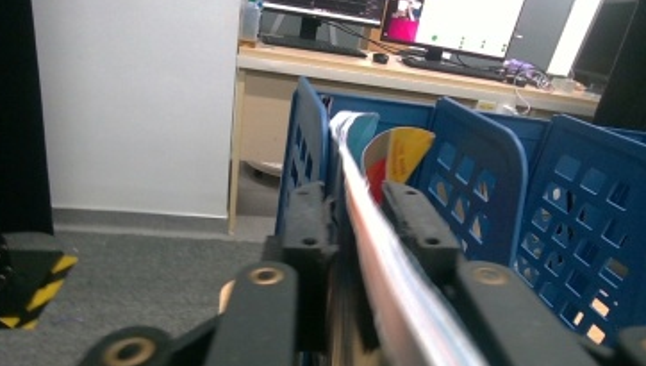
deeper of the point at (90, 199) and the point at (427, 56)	point at (427, 56)
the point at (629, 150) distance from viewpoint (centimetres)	20
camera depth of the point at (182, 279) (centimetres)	133
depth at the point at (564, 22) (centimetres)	223
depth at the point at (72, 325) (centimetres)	108
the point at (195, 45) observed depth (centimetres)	130
